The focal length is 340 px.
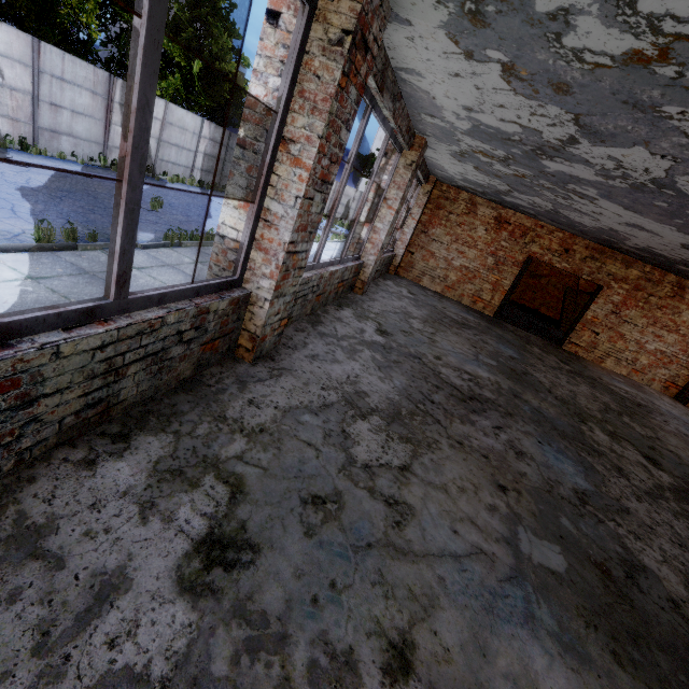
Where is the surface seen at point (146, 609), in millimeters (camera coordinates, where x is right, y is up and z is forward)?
(-834, -1121, 1455)

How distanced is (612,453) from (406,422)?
138 inches

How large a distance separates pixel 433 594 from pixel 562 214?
29.3 feet

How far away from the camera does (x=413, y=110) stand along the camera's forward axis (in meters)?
5.07

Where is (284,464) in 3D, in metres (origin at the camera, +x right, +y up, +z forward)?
(-0.42, -0.85, 2.45)

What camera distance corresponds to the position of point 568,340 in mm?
11250

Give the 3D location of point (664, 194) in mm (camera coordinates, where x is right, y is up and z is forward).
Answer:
(3955, 1854, 4254)

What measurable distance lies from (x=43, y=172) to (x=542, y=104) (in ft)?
48.1

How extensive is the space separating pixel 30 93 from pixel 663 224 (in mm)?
19686

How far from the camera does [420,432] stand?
11.5 feet

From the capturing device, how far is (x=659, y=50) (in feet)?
6.74

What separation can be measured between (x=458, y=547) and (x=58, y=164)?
1798 cm

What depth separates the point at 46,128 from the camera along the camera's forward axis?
13641 millimetres

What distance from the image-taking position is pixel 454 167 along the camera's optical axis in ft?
26.0

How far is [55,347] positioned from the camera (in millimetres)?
1635

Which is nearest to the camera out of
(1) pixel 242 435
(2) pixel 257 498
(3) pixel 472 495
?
(2) pixel 257 498

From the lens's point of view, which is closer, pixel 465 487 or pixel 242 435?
pixel 242 435

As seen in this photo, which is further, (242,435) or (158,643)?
(242,435)

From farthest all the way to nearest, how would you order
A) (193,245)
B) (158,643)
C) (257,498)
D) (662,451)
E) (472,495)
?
(193,245) > (662,451) > (472,495) > (257,498) > (158,643)

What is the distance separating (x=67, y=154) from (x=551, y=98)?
1889 cm

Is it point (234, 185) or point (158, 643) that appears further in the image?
point (234, 185)

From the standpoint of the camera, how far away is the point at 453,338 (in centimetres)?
726

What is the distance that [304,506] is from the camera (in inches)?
86.6
